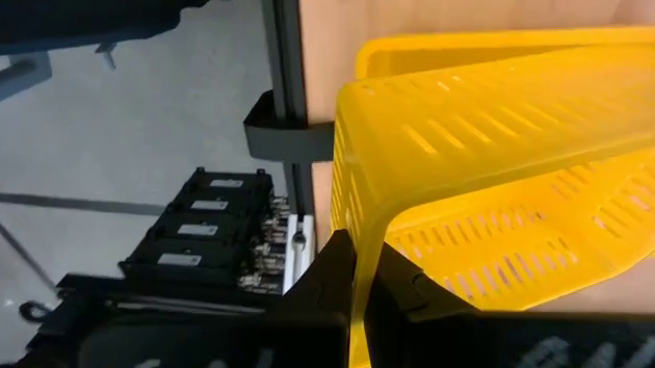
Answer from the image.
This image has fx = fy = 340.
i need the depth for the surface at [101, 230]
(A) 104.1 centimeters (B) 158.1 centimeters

(B) 158.1 centimeters

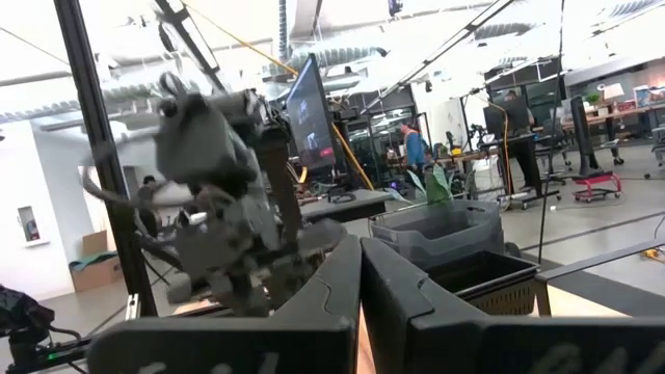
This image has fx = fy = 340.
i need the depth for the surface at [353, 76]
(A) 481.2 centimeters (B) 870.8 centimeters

(A) 481.2 centimeters

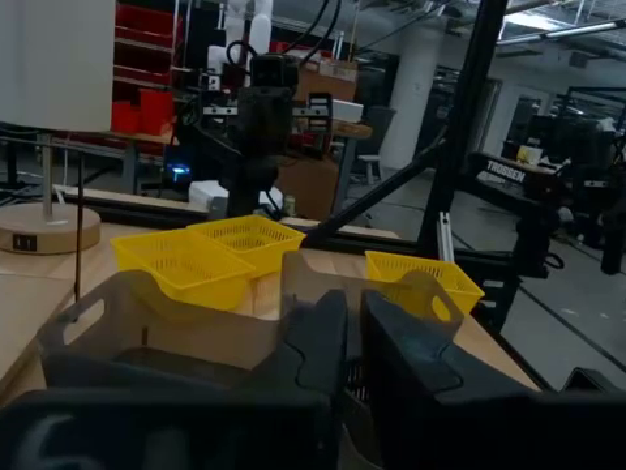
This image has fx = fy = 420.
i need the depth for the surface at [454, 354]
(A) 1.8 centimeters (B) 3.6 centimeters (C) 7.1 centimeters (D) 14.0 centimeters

(C) 7.1 centimeters

